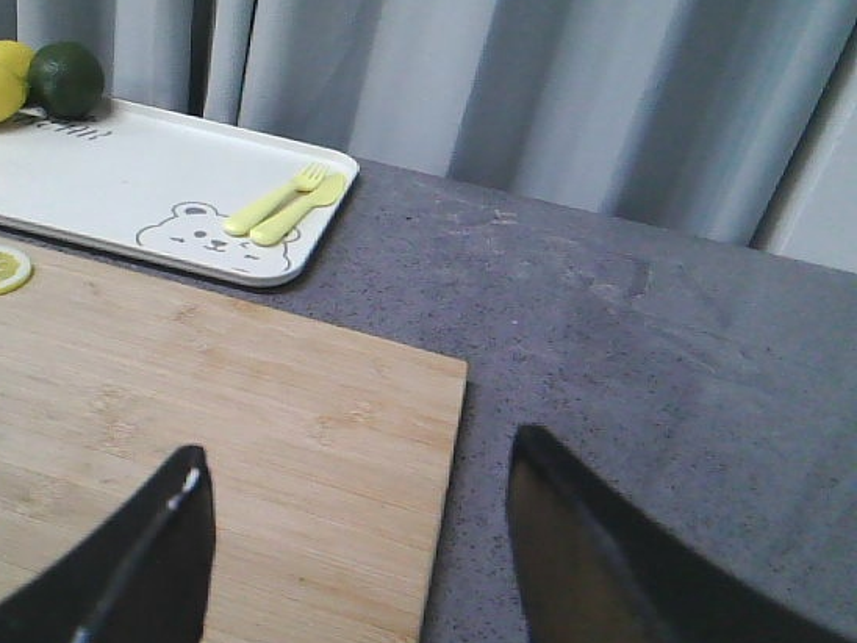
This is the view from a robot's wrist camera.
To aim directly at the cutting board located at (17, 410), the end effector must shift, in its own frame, down.
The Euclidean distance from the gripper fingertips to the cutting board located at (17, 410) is 0.307 meters.
